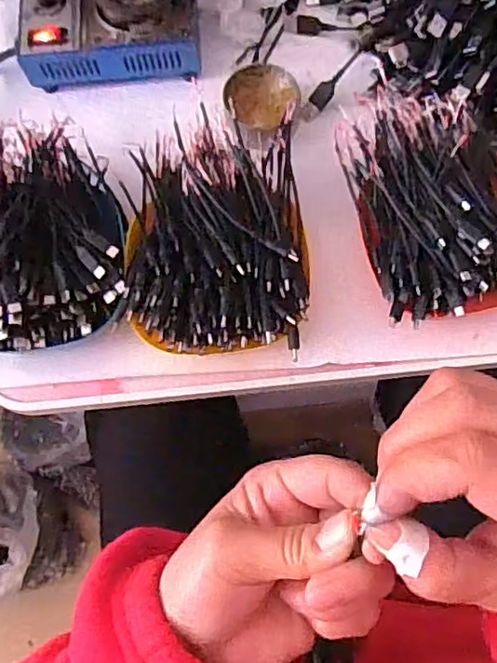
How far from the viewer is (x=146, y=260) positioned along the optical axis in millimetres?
439

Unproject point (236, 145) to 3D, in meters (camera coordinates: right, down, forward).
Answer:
(-0.007, -0.138, 0.469)

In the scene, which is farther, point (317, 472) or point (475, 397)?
point (317, 472)

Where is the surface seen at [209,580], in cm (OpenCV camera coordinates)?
(-1.5, 9.6, 22.3)

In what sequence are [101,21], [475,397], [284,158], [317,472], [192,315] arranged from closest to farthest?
[475,397], [317,472], [192,315], [284,158], [101,21]

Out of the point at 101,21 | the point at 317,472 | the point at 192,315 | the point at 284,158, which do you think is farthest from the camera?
the point at 101,21

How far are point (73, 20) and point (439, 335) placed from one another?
405 millimetres

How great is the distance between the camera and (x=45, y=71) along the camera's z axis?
1.797 feet

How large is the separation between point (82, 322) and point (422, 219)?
25.9cm

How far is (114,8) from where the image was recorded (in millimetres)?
538

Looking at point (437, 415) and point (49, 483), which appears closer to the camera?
point (437, 415)

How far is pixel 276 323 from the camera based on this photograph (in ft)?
1.408

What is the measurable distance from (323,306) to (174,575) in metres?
0.285

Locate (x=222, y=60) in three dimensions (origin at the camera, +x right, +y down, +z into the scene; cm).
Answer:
(-2.0, -23.8, 56.2)

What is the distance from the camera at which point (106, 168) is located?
19.76 inches

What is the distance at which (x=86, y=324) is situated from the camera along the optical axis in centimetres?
45.4

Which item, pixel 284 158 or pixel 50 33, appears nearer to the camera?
pixel 284 158

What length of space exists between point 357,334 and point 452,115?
179 millimetres

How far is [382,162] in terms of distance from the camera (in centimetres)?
45.4

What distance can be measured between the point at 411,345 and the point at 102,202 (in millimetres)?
262

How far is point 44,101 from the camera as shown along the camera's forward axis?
1.881 ft

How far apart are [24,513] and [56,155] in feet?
1.786

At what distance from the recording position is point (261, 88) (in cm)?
52.8
